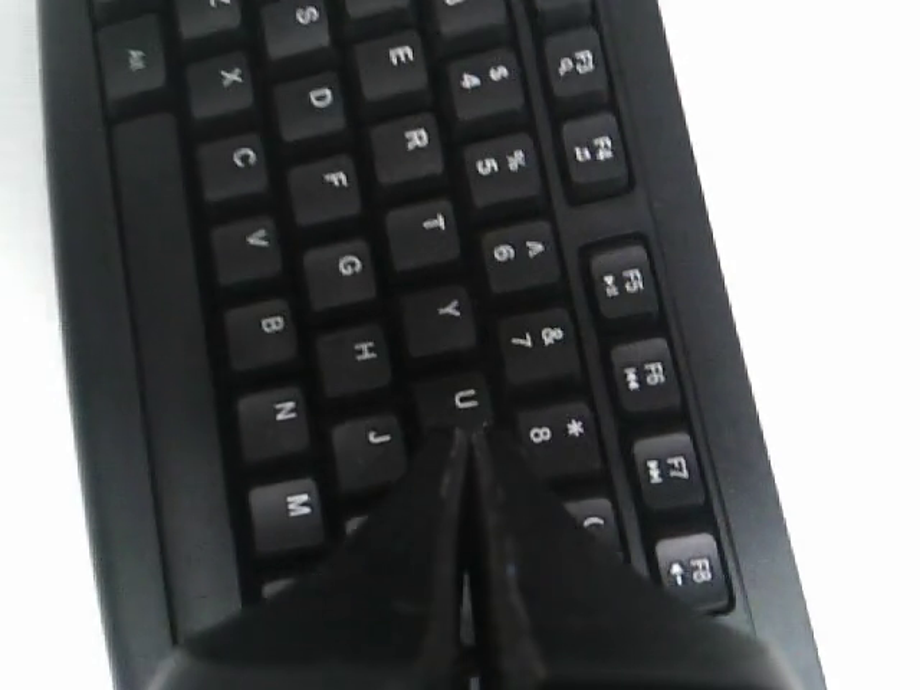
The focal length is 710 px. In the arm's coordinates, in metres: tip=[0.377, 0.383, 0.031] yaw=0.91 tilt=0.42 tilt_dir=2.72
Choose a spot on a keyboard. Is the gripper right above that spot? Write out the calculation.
Keyboard: pixel (355, 226)
Where the gripper would land: (475, 491)
Error right in the picture ≈ -0.027 m
Error up in the picture ≈ 0.054 m
Picture right, in the arm's axes = (cos(yaw), sin(yaw)) = (cos(0.91), sin(0.91)) = (0.614, 0.790)
Picture up, in the arm's axes = (-sin(yaw), cos(yaw)) = (-0.790, 0.614)
Move = error right × picture right + error up × picture up = -0.027 × (0.614, 0.790) + 0.054 × (-0.790, 0.614) = (-0.059, 0.012) m
Target = tip + move = (0.377, 0.383) + (-0.059, 0.012) = (0.318, 0.395) m
Distance to move = √((-0.059)² + 0.012²) = 0.060 m
Lined up (within 0.02 m)? 0.060 ≥ 0.02, so no
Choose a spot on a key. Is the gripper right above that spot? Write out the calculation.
Key: pixel (273, 416)
Where the gripper would land: (475, 491)
Error right in the picture ≈ -0.042 m
Error up in the picture ≈ 0.014 m
Picture right, in the arm's axes = (cos(yaw), sin(yaw)) = (cos(0.91), sin(0.91)) = (0.614, 0.790)
Picture up, in the arm's axes = (-sin(yaw), cos(yaw)) = (-0.790, 0.614)
Move = error right × picture right + error up × picture up = -0.042 × (0.614, 0.790) + 0.014 × (-0.790, 0.614) = (-0.037, -0.025) m
Target = tip + move = (0.377, 0.383) + (-0.037, -0.025) = (0.340, 0.358) m
Distance to move = √((-0.037)² + (-0.025)²) = 0.045 m
Lined up (within 0.02 m)? 0.045 ≥ 0.02, so no
